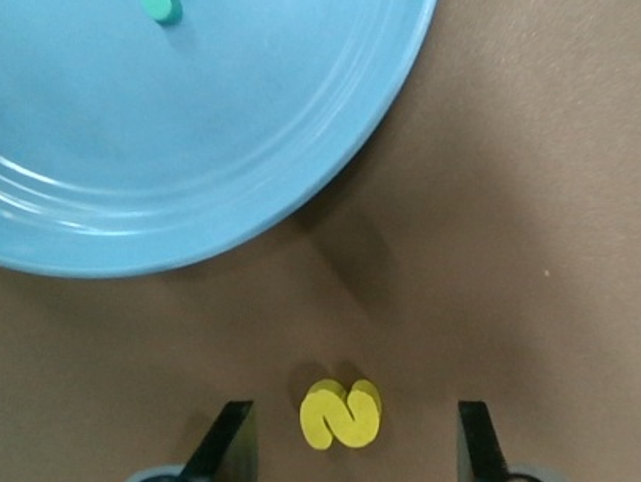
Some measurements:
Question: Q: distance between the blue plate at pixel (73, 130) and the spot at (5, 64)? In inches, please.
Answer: 1.1

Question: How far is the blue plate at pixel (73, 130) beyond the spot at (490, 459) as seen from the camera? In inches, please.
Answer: 2.3

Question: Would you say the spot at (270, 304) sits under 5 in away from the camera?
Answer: no

